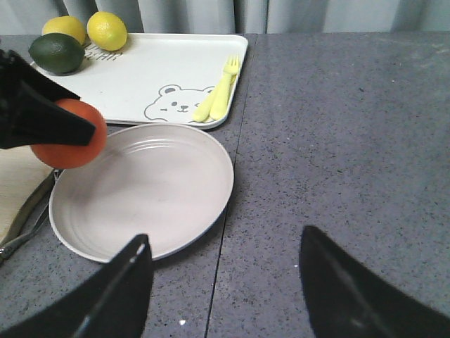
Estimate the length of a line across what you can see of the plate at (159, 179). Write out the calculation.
Real span ≈ 19.0 cm
Opposite edges: (71, 250), (215, 139)
Apparent span = √((215 − 71)² + (250 − 139)²) = 182 px
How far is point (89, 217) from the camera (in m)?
0.37
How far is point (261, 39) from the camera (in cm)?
64.9
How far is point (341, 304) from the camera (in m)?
0.09
